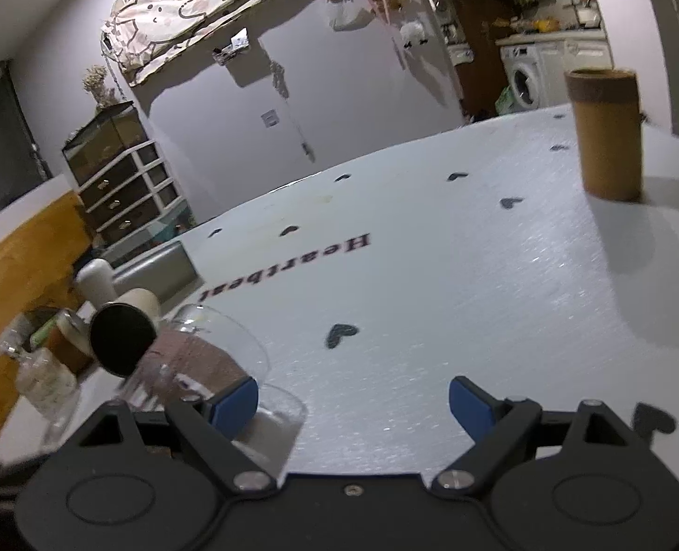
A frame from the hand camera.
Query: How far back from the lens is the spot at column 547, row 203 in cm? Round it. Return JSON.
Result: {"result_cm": 28}
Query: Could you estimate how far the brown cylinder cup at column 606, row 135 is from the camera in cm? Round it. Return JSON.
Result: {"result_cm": 22}
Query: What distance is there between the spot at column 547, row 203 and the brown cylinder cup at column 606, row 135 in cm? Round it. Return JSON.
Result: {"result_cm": 9}
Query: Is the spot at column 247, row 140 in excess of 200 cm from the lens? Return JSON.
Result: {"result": false}
